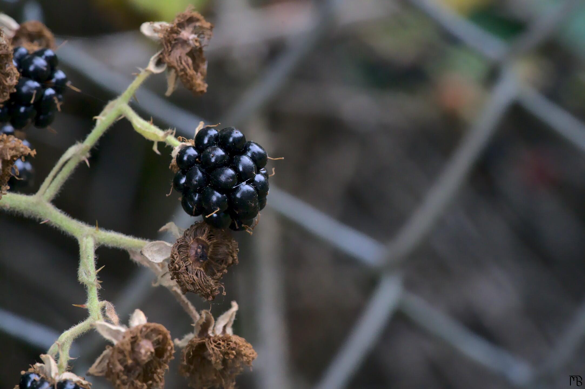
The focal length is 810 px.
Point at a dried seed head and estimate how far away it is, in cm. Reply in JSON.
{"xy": [185, 50], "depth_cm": 12.5}
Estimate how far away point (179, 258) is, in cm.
10.9
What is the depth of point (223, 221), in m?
0.11
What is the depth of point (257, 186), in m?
0.11
